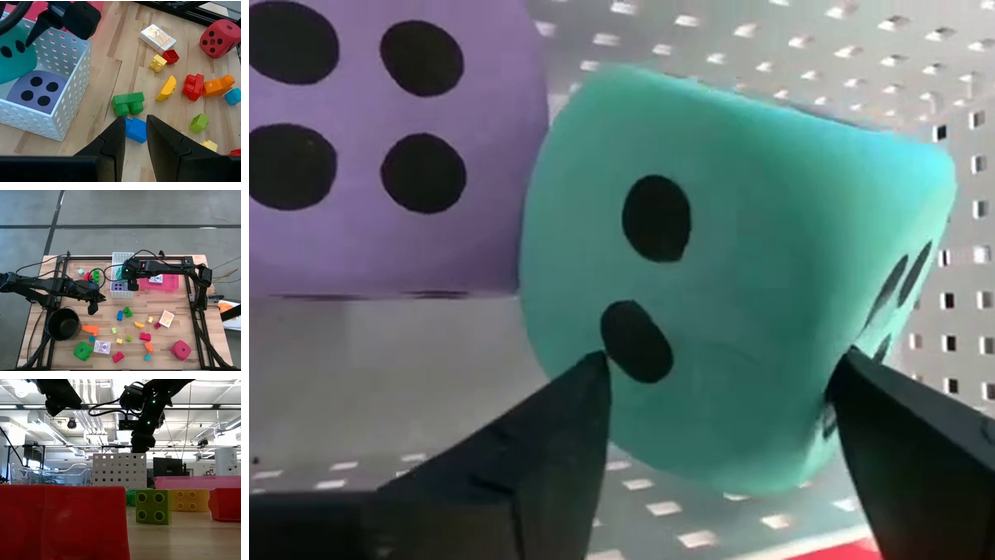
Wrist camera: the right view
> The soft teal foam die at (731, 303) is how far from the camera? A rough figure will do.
0.09 meters.
